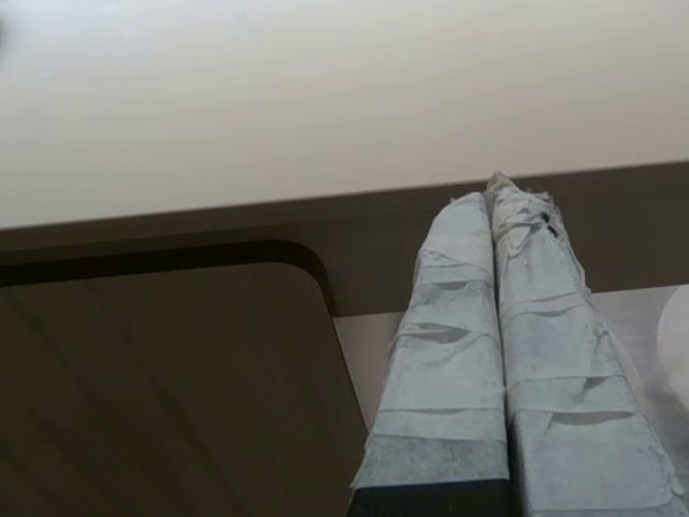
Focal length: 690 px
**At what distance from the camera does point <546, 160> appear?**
The camera is 30.6 cm from point <546, 160>.

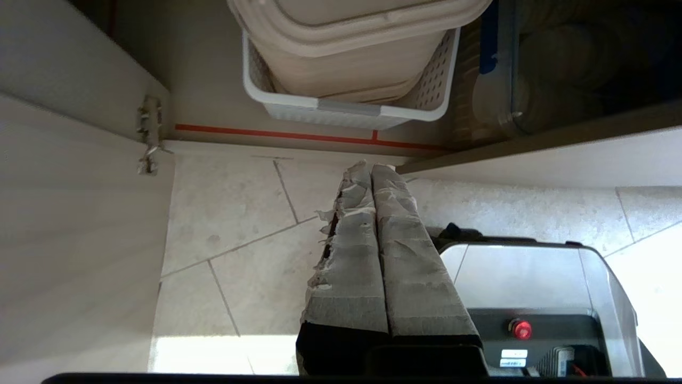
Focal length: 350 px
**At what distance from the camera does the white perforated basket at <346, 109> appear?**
The camera is 42.8 cm from the white perforated basket at <346, 109>.

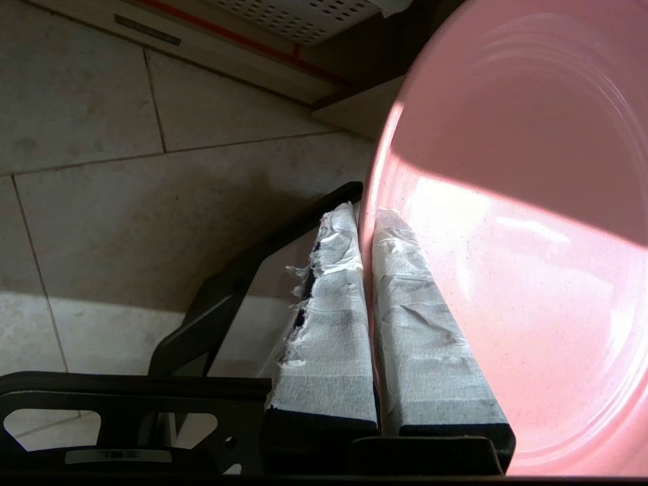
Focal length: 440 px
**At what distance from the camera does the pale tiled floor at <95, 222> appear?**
The camera is 57.5 cm from the pale tiled floor at <95, 222>.

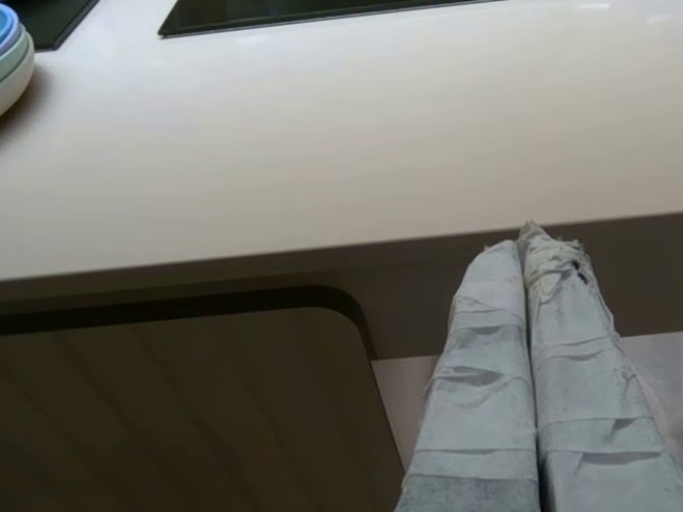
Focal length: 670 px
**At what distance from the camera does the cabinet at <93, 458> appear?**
The camera is 46.4 cm from the cabinet at <93, 458>.

